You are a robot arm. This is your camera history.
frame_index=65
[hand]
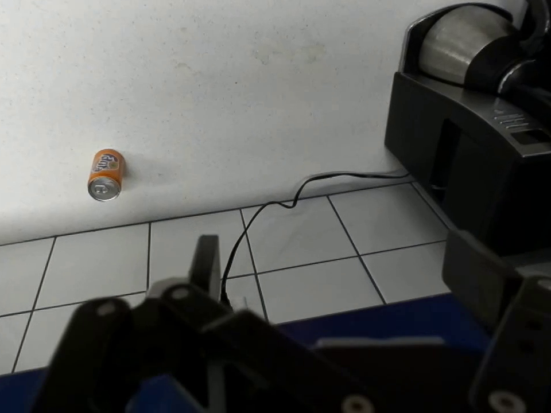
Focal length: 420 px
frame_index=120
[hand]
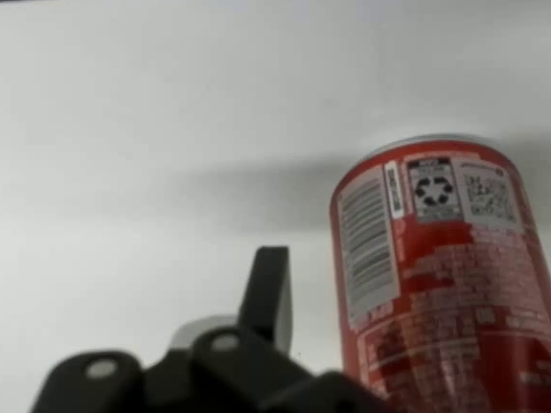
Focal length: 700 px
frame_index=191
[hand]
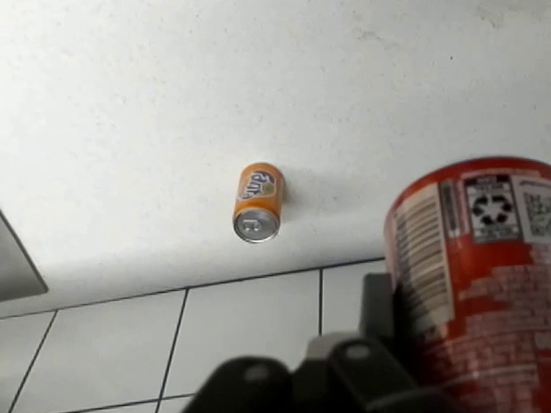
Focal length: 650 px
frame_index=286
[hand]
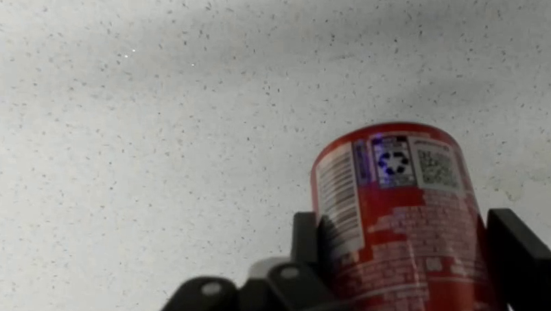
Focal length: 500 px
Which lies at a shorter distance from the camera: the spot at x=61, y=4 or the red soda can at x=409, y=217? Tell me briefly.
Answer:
The red soda can at x=409, y=217, I think.
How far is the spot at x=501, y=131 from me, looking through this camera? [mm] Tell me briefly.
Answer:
Roughly 392 millimetres.
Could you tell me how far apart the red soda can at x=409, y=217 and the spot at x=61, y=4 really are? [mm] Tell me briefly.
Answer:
Roughly 305 millimetres.
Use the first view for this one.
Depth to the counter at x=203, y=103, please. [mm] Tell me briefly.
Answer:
About 777 millimetres.
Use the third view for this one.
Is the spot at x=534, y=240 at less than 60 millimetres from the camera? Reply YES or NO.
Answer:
NO
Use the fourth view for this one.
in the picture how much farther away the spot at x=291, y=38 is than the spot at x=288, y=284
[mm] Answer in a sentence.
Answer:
The spot at x=291, y=38 is 246 millimetres farther back.
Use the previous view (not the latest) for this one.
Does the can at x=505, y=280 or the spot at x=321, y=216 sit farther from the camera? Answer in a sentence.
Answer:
The spot at x=321, y=216 is the more distant one.
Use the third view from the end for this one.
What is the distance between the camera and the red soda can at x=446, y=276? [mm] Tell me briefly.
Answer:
Roughly 160 millimetres.
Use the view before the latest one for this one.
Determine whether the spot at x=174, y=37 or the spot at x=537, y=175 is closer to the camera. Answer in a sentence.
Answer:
That would be the spot at x=537, y=175.
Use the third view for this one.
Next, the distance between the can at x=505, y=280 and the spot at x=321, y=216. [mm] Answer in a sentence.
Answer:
My estimate is 770 millimetres.
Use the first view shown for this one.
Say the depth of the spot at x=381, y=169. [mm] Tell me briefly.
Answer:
Roughly 959 millimetres from the viewpoint.
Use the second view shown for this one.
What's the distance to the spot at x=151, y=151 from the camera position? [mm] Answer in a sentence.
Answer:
The camera is 189 millimetres from the spot at x=151, y=151.
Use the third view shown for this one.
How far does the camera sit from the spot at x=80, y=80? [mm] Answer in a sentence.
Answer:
It's 817 millimetres away.
